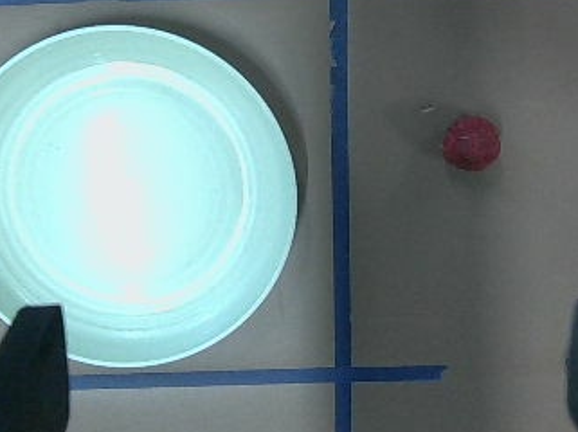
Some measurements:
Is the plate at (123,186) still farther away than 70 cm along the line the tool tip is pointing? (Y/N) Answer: N
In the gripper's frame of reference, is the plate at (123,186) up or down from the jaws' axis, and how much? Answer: down 6.4 cm
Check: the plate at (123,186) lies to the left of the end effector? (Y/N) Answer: Y
